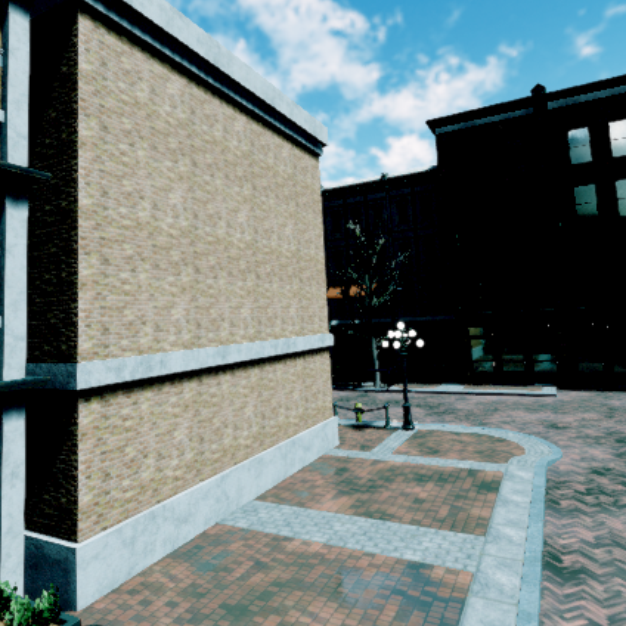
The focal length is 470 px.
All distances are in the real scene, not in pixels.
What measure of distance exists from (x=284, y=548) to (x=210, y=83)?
31.9ft

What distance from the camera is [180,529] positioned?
9076 millimetres

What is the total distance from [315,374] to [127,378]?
23.8 feet

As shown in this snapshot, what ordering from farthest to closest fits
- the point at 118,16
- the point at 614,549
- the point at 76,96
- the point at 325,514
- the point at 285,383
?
the point at 285,383
the point at 325,514
the point at 614,549
the point at 118,16
the point at 76,96

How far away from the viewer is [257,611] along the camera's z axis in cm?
700

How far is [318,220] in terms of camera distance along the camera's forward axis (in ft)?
50.0

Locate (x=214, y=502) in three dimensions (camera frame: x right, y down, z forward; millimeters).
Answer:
(-2018, 3796, 9967)

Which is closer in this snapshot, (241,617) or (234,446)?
(241,617)

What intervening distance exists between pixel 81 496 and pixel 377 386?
68.9 feet

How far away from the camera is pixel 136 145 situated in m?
8.43

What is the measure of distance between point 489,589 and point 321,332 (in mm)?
8768

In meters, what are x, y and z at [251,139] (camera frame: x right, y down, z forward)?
(-1.62, -4.55, 11.90)

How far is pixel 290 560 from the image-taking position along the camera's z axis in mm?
8365

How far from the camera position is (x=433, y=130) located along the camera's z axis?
27166mm

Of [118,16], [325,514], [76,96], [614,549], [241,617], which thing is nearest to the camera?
[241,617]

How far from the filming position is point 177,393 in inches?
364

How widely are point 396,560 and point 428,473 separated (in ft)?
14.6

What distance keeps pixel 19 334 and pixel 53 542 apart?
3.33m

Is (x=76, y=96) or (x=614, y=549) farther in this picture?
(x=614, y=549)

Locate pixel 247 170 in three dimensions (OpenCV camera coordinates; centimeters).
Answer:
(-169, -365, 1166)

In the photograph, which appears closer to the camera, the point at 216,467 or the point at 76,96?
the point at 76,96

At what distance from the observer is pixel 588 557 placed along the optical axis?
831 cm

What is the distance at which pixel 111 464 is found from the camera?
309 inches
